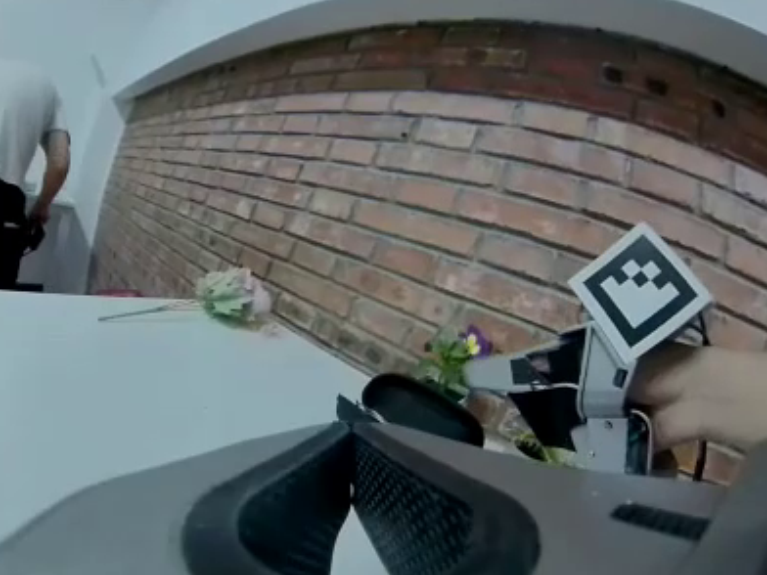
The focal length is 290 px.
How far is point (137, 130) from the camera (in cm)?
138.5
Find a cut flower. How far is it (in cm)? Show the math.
Location: (235, 294)
Edges: (196, 297), (269, 297)
Apparent span = 269 - 196 = 73 px
Real span ≈ 13.9 cm
Distance = focal length × real span / apparent span = 290 × 13.9 / 73 = 55.2 cm
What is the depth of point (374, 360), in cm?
51.1
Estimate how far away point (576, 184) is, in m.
0.365
